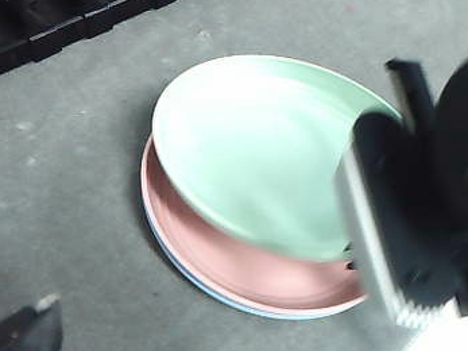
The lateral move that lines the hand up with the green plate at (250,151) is 2.9 cm to the left.
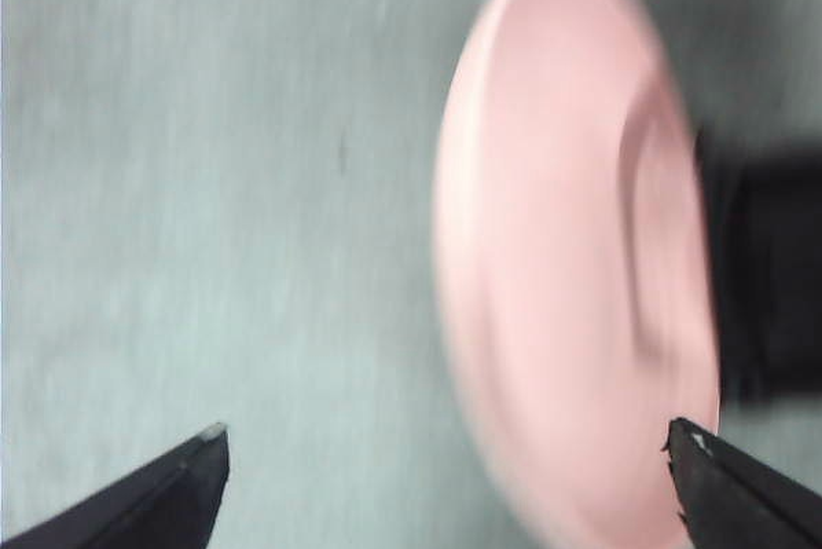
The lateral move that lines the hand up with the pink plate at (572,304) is 4.4 cm to the right.
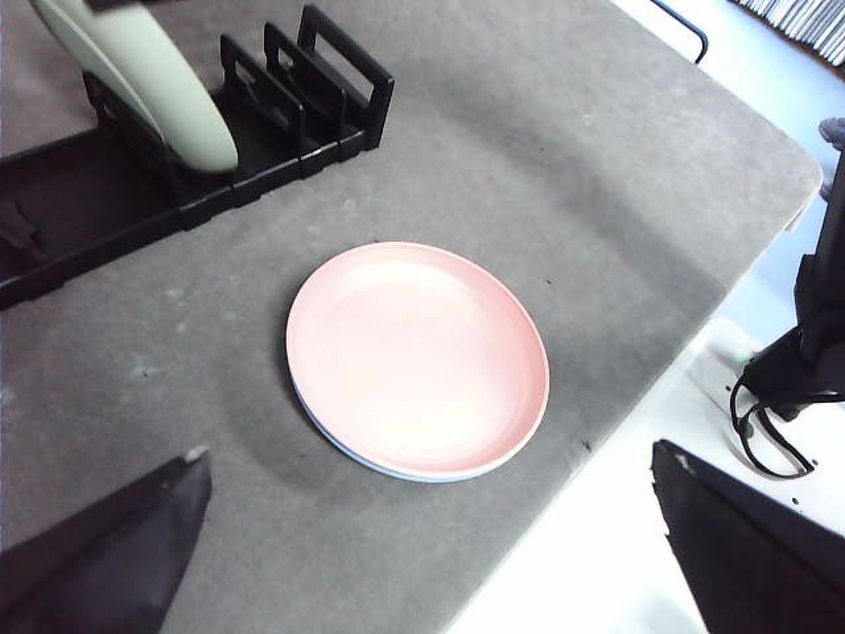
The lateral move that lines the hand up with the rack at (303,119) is 10.7 cm to the left.
